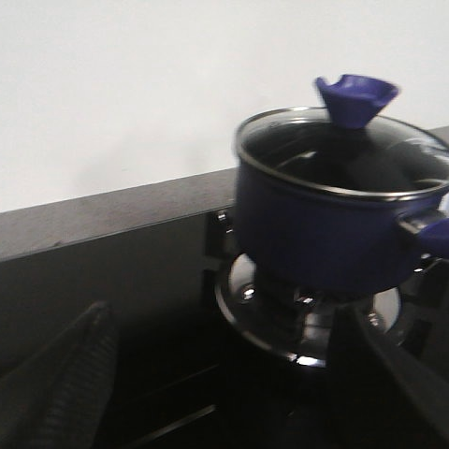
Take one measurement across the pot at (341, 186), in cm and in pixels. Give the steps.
True span ≈ 16.1 cm
Edges: (349, 75), (391, 286)
Apparent span = √((391 − 349)² + (286 − 75)²) = 215 px
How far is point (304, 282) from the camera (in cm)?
33.4
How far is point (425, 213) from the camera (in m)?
0.30
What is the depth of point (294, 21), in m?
0.59
